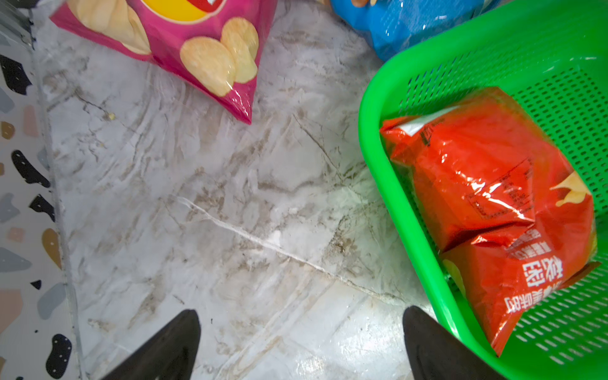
Would a 9cm advance along the gripper axis move the fingertips beyond the level of the green basket at (535,48)?
(a) Yes
(b) No
b
In the photo, is the green basket at (535,48) further right or further left than the larger magenta-pink bag at (203,38)?
(a) right
(b) left
a
hey, in this photo is the red chip bag at (503,195) on the left or right side of the larger magenta-pink bag at (203,38)?
(a) left
(b) right
b
As seen in the frame, should the larger magenta-pink bag at (203,38) be carried up or down to reach the red chip bag at (503,195)?
(a) down
(b) up
a
